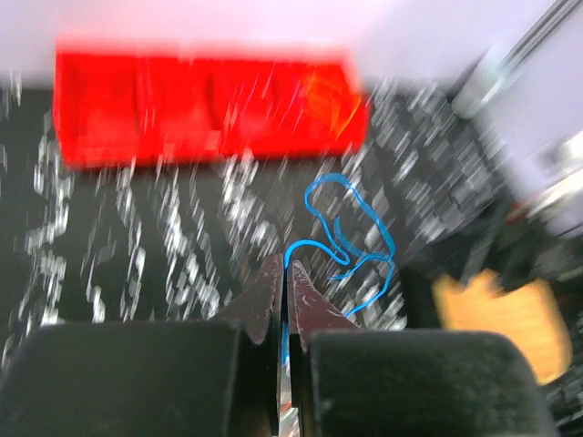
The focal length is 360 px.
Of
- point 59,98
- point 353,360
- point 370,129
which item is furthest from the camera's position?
point 370,129

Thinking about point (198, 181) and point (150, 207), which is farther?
point (198, 181)

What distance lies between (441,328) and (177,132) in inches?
19.98

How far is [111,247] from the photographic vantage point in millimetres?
492

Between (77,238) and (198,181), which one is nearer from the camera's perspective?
(77,238)

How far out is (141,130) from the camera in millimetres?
547

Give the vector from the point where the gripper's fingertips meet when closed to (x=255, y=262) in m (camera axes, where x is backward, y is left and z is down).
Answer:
(-0.384, 0.054, 0.042)

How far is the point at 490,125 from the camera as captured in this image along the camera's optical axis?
805mm

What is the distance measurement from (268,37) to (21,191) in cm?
45.1

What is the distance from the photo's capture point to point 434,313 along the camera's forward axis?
0.501 metres

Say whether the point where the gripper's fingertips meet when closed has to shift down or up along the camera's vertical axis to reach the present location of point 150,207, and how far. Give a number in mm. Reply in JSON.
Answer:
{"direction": "up", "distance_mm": 41}

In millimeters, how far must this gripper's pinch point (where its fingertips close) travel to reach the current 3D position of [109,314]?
400

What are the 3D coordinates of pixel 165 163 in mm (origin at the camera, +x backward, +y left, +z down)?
(-567, 204, -94)

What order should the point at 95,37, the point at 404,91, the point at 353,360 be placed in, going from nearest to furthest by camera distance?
1. the point at 353,360
2. the point at 95,37
3. the point at 404,91

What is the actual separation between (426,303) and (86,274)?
474mm

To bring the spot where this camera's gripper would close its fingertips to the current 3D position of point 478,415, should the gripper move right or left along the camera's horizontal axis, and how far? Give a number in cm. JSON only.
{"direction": "right", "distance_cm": 1.8}

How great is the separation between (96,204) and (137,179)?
68 mm

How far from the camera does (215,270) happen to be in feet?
1.686

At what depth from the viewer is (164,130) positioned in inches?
22.94

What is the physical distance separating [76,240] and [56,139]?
174 millimetres

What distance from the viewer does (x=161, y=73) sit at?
591mm

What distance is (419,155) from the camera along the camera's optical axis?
2.328 feet

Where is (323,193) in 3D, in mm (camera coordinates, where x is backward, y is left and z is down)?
(-615, -54, -49)

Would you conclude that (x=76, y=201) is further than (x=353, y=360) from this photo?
Yes

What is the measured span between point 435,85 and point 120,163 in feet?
2.276

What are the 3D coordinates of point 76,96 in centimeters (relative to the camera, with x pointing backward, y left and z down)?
(-53.6, 33.0, -19.2)

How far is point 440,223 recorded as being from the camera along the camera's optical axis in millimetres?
650
